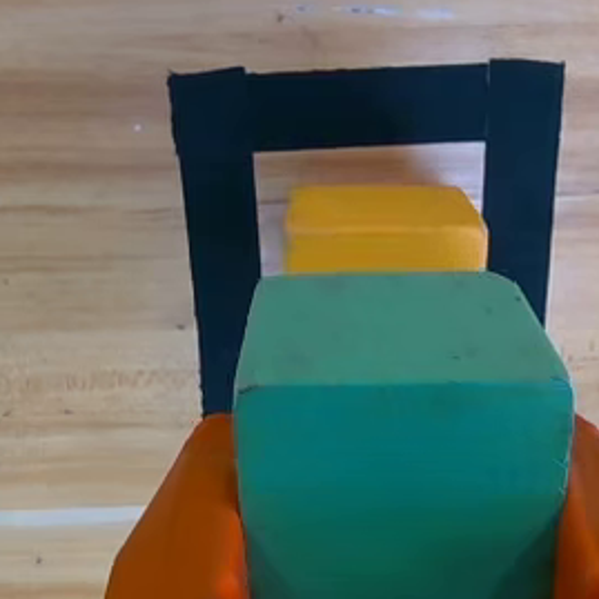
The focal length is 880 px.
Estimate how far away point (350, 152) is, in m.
0.234
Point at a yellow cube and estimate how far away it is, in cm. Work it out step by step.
Pixel: (344, 230)
Edge pixels: (286, 229), (484, 229)
Apparent size = 484 - 286 = 198 px
Physical size ≈ 3.7 cm
Depth = focal length × physical size / apparent size = 880 × 3.7 / 198 = 16.4 cm
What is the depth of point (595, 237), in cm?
24.5
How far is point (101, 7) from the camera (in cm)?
21.8
